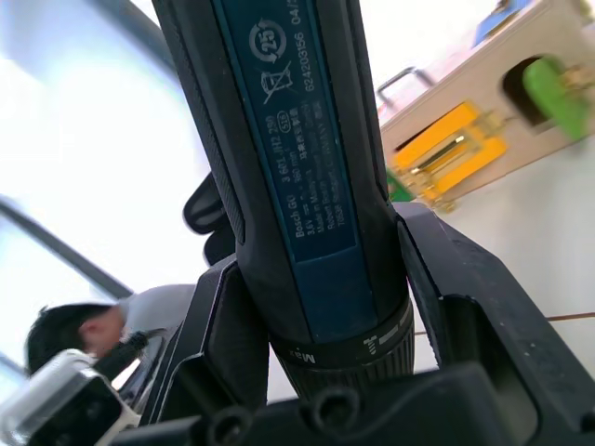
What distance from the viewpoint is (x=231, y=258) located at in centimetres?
8.7

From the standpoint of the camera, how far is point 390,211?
2.93 inches

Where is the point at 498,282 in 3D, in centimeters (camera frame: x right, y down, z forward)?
(3.3, 1.0, 6.0)

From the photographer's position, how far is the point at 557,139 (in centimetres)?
34.8

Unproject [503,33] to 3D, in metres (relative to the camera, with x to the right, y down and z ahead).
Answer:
(0.178, -0.163, 0.318)

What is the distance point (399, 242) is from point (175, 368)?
48mm

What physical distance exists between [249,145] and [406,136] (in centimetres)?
35.1

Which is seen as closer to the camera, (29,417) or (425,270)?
(425,270)

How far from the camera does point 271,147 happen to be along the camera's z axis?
6.1 centimetres

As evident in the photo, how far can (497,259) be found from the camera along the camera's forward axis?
0.209ft

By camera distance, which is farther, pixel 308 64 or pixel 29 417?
pixel 29 417

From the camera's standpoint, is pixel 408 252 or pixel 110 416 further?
pixel 110 416

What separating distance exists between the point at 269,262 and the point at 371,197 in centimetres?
2.3

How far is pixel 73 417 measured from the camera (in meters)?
0.172

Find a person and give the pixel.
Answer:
(84, 325)

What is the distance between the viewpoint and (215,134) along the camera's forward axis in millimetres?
63

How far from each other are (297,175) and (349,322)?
33mm

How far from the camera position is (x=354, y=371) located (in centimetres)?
8.2
